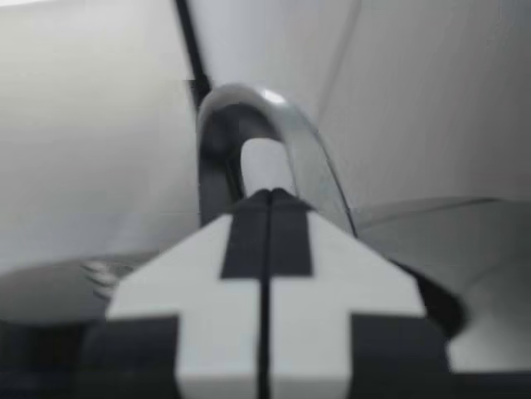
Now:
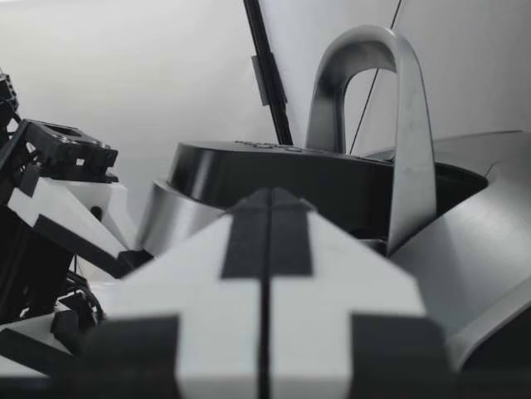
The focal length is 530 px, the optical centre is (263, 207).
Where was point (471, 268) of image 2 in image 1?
out of view
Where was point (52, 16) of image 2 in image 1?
out of view
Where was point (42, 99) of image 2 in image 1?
out of view
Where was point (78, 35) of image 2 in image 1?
out of view
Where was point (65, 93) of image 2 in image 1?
out of view
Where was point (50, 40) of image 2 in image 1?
out of view
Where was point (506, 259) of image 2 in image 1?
out of view
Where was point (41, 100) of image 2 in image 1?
out of view
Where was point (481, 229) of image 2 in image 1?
out of view
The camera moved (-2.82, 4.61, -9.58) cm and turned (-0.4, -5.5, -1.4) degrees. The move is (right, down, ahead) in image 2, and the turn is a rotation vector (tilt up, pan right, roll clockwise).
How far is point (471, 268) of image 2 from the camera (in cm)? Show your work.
Match in image 1: out of view, so can't triangulate
Depth by eye ≈ 20.9 cm
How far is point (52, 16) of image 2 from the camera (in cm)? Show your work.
Match in image 1: out of view, so can't triangulate
Depth by eye ≈ 89.2 cm
